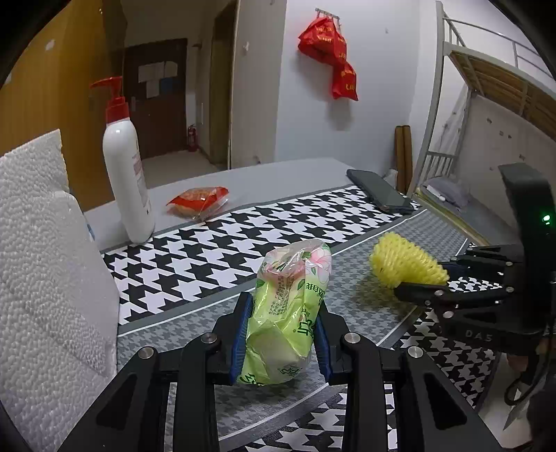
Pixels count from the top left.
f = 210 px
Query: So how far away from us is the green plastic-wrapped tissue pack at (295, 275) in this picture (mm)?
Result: That's 105 mm.
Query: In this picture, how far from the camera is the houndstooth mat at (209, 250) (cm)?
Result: The depth is 22.3 cm.
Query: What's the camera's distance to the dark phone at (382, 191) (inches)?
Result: 14.0 in or so.
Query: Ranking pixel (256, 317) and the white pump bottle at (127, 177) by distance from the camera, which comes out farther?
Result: The white pump bottle at (127, 177) is farther.
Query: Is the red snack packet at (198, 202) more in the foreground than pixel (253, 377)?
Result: No.
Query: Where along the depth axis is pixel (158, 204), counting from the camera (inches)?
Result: Around 11.6 in.
